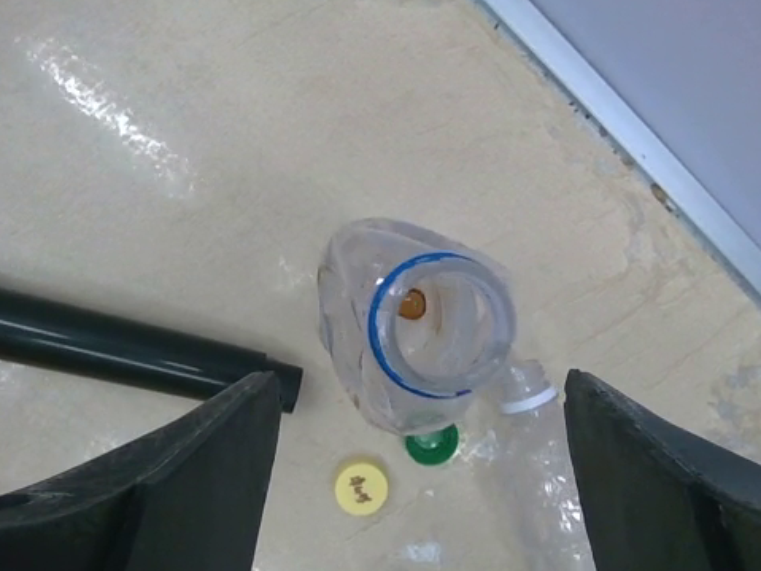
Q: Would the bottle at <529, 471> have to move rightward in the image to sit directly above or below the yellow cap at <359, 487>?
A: no
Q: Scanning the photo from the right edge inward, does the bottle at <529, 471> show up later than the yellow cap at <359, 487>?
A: no
